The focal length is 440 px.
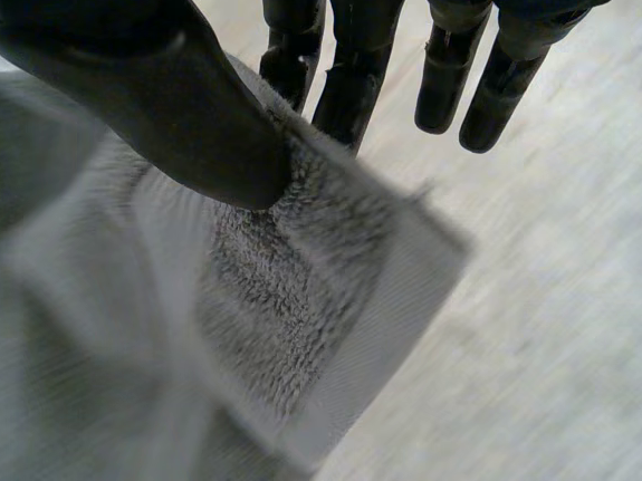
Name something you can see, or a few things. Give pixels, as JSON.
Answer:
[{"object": "towel", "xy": [265, 295]}]

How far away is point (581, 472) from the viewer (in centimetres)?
47.9

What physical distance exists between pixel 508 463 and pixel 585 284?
23.6cm

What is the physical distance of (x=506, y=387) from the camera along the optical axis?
0.519 meters

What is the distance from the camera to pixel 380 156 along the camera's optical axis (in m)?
0.657

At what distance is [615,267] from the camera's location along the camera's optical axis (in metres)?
0.555

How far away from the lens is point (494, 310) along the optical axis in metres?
0.554

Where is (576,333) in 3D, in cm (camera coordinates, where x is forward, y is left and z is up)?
(53.2, -30.6, -11.1)

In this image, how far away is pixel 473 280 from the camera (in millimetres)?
571

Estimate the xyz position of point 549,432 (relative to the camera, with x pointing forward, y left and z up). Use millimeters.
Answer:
(497, -257, -216)

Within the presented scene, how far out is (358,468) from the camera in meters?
0.507

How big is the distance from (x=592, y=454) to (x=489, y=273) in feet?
0.738

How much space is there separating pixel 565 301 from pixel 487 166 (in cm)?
20.8

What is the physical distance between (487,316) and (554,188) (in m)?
0.206

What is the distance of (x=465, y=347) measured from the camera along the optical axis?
54.2 cm
